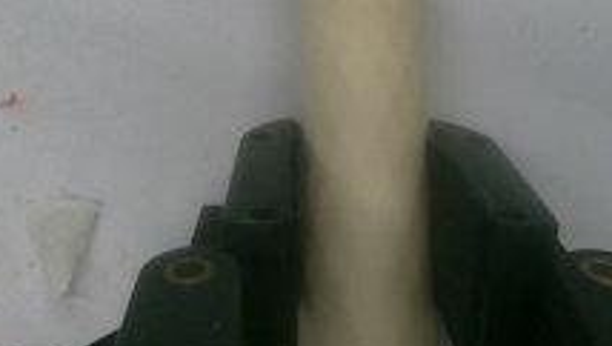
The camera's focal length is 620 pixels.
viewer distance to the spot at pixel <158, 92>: 4.7 inches
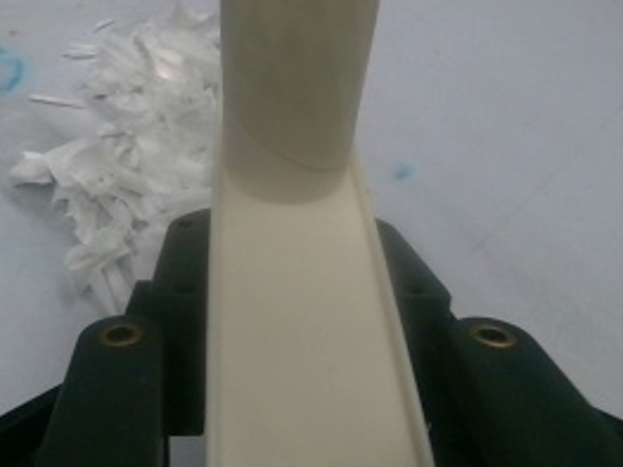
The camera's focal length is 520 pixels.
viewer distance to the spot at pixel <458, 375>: 2.8 inches
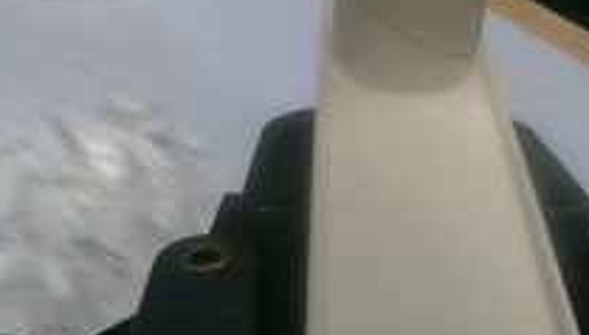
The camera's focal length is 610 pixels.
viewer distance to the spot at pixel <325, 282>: 2.9 inches
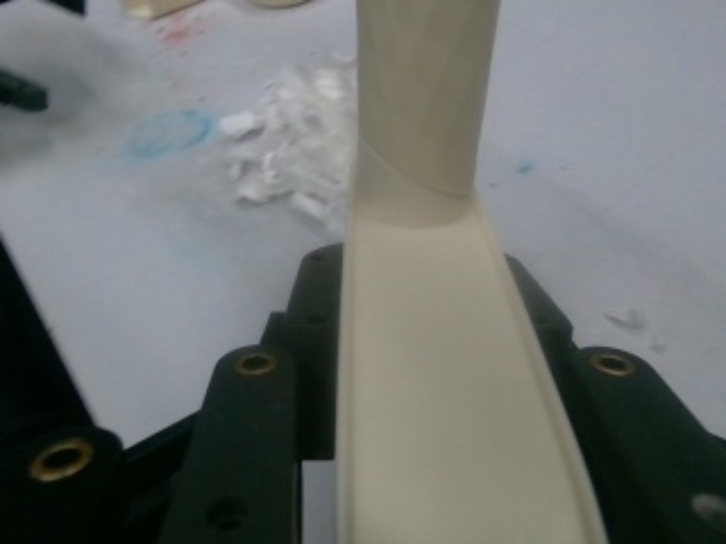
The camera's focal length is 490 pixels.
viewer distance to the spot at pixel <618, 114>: 10.9 inches
